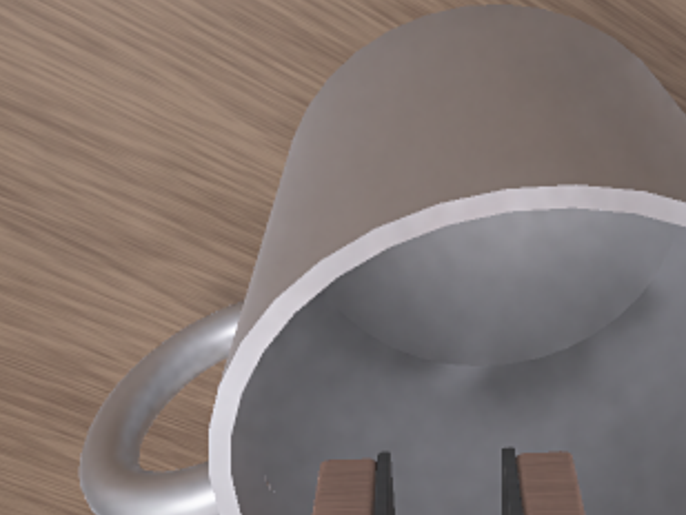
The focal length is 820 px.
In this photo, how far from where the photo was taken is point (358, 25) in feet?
0.531

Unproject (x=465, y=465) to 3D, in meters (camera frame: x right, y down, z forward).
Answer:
(0.026, 0.044, 0.173)

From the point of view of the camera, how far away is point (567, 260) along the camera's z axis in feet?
0.601

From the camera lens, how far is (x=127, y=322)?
20.5cm

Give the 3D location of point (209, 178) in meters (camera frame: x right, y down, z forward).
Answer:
(-0.028, -0.017, 0.183)

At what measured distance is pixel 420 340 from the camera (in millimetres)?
198

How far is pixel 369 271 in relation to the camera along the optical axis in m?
0.188

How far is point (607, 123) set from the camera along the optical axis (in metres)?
0.107

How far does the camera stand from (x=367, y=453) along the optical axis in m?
0.166

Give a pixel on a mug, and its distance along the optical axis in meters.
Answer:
(507, 340), 0.196 meters

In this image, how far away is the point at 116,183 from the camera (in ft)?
0.607
